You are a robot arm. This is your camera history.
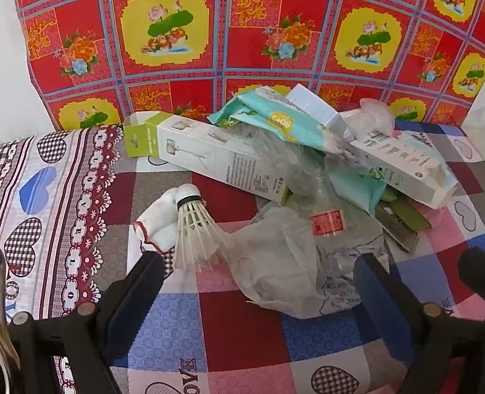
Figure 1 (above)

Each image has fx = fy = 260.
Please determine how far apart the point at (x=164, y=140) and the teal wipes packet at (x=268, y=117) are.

142 mm

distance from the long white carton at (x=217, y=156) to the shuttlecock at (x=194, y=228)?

96 mm

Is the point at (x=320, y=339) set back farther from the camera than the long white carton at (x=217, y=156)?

No

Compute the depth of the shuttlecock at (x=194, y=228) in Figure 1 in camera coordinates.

226 mm

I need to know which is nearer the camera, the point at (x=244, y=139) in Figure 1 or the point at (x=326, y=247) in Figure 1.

The point at (x=326, y=247) in Figure 1

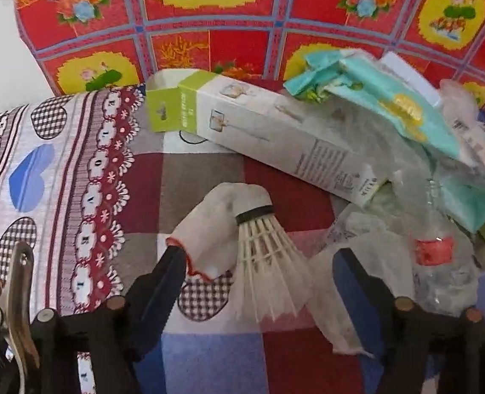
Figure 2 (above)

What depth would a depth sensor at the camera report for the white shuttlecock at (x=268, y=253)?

150 mm

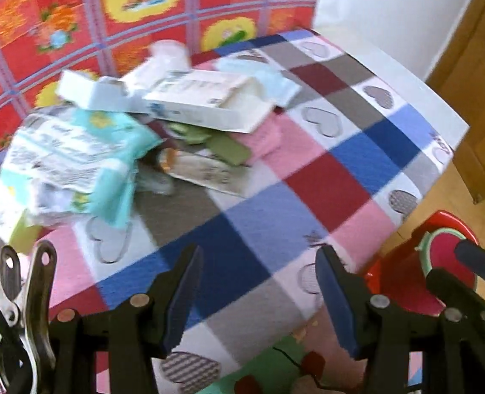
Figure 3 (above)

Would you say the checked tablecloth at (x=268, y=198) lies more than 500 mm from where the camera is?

No

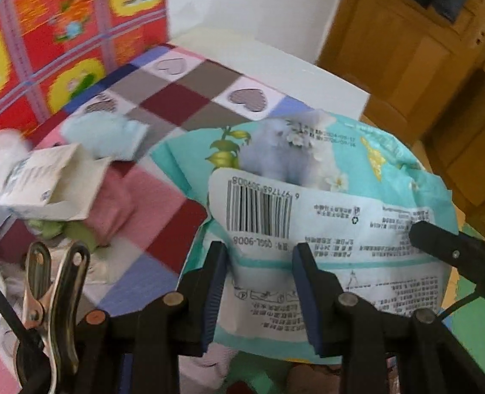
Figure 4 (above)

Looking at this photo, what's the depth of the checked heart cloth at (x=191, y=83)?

368 mm

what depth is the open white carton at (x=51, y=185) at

188 mm

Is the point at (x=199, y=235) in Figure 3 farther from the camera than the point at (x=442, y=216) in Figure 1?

No

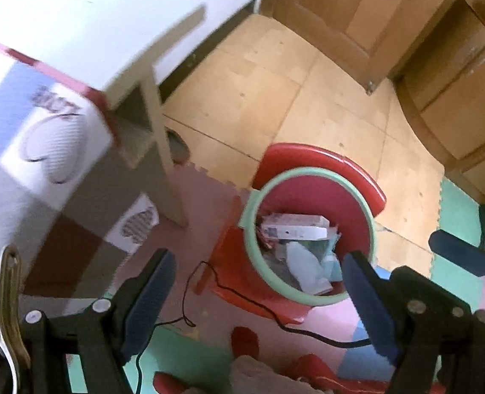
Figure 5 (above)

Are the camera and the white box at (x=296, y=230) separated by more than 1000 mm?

No

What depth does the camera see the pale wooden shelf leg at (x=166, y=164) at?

434 mm

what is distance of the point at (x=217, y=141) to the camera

1013 mm

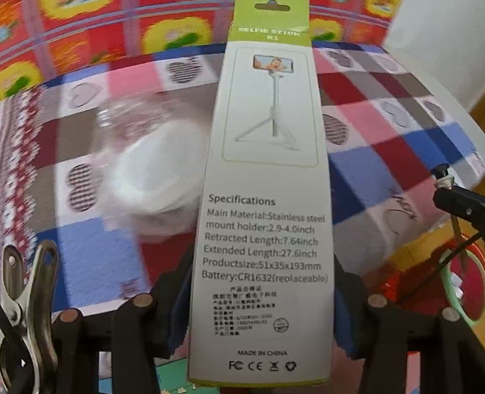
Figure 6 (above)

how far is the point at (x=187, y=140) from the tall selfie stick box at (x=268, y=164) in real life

154 mm

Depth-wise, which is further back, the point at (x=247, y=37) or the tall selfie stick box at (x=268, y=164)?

The point at (x=247, y=37)

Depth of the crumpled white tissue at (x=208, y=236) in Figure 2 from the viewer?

171 mm

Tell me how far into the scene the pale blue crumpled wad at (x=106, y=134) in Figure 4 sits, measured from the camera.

275 mm

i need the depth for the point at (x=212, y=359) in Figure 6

77 mm

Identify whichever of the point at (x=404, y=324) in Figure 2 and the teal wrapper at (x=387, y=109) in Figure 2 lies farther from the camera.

The teal wrapper at (x=387, y=109) in Figure 2

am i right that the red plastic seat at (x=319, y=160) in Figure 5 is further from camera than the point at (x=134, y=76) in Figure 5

Yes

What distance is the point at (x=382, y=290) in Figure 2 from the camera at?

82 mm

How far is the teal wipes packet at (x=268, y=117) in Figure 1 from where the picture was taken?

220 mm

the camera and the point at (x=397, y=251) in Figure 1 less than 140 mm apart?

No

